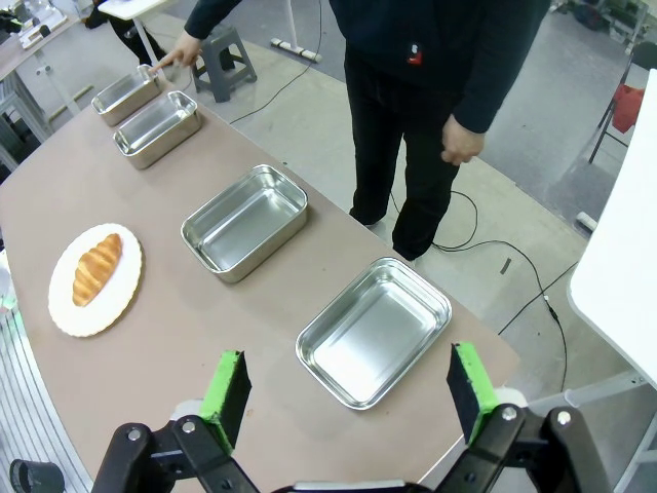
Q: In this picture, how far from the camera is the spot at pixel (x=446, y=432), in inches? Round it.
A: 17
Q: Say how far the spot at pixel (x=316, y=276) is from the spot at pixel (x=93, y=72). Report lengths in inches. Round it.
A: 132
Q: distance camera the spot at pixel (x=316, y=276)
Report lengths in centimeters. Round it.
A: 55
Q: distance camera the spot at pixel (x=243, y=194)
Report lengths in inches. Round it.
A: 24
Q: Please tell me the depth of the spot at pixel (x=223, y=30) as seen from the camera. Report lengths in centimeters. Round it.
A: 188
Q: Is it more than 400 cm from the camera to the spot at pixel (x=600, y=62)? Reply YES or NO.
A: NO
